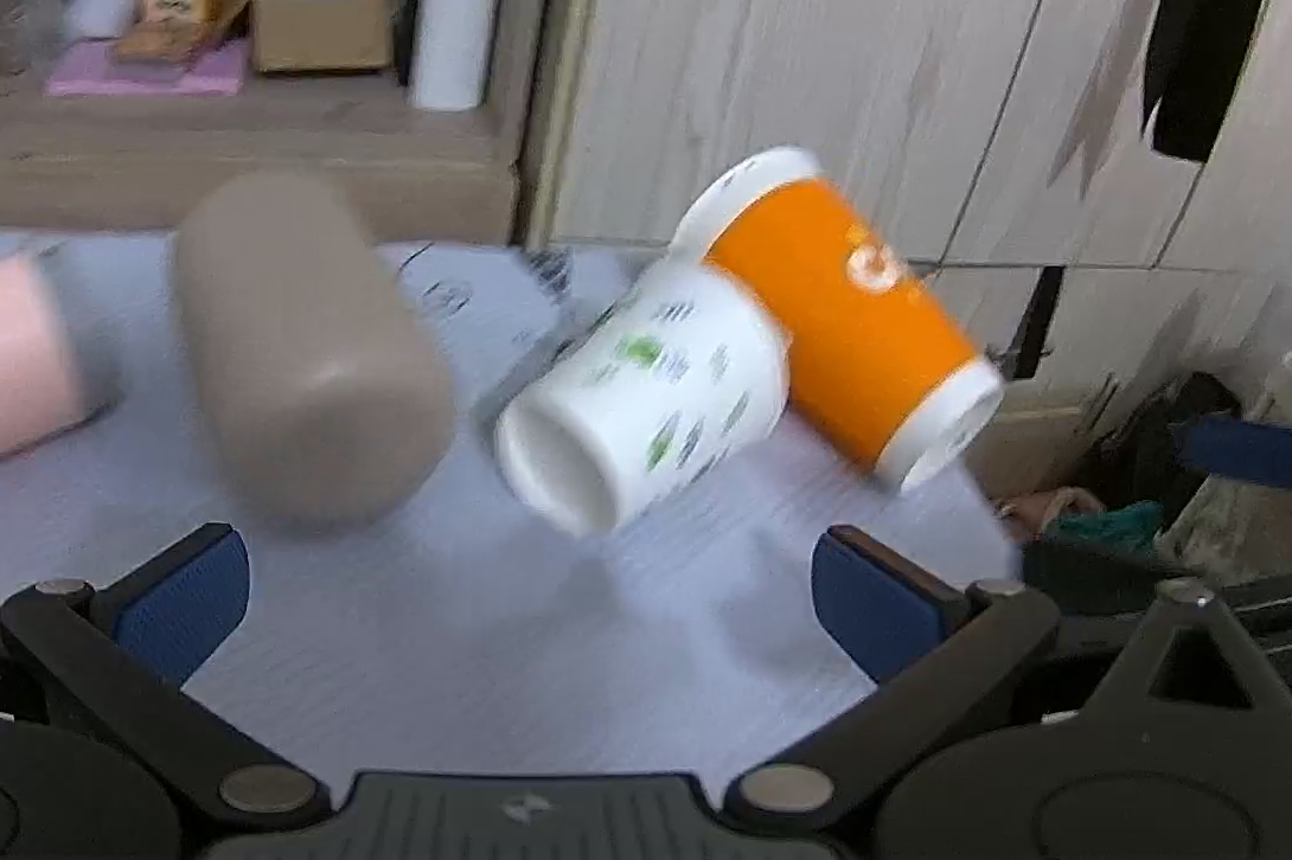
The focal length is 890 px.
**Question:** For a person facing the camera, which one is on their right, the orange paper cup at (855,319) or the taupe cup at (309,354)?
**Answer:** the taupe cup

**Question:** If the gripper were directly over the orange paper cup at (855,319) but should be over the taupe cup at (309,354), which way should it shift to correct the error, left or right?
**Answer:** left

